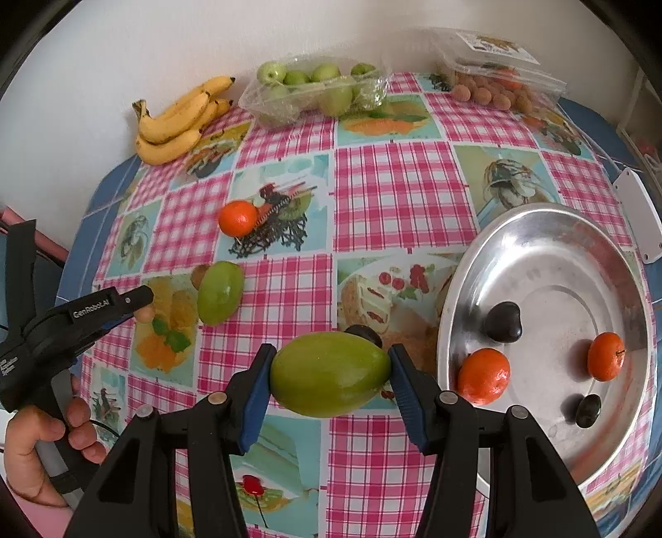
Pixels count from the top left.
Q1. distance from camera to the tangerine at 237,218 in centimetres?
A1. 21.0 centimetres

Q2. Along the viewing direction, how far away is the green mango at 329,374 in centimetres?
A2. 9.5 centimetres

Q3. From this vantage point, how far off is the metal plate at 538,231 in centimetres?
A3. 15.2 centimetres

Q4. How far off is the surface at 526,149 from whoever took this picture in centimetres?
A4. 19.2 centimetres

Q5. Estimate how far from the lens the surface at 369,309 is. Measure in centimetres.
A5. 18.4 centimetres

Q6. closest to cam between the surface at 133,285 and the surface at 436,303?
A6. the surface at 436,303

